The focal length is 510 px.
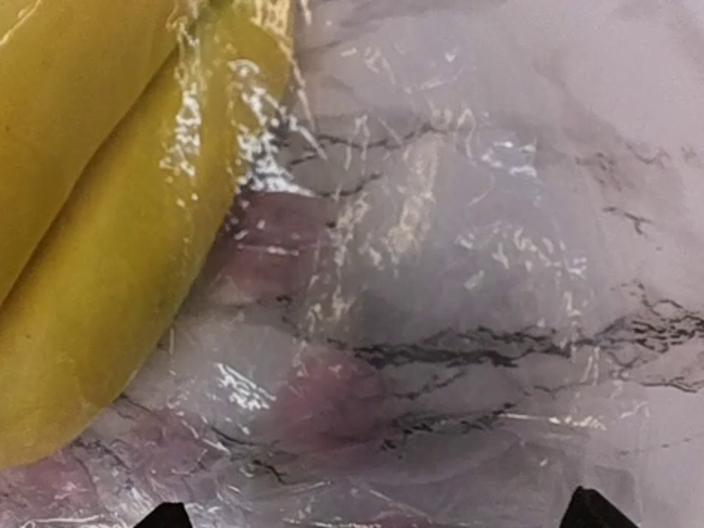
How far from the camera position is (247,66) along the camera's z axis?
85 mm

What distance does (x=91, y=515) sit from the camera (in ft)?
0.371

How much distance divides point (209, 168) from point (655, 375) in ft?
0.339

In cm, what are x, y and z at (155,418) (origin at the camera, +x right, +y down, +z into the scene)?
(-4.7, 3.7, 11.3)

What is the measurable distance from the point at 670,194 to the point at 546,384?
0.053 metres

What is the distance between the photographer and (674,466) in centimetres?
9.8

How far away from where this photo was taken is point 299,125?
4.48 inches

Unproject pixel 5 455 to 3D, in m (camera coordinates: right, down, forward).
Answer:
(-0.070, 0.038, 0.082)

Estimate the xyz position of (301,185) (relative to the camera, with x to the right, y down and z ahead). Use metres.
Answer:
(-0.011, -0.017, 0.113)

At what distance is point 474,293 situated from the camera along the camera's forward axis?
0.107 metres

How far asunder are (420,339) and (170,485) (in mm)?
70

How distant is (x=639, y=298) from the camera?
0.102m

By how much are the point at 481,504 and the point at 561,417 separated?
2.6cm

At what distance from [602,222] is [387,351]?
0.056 m

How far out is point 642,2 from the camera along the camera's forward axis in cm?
10.7

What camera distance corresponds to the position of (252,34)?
0.084 m

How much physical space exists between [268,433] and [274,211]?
1.95 inches

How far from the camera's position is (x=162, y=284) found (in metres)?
0.088
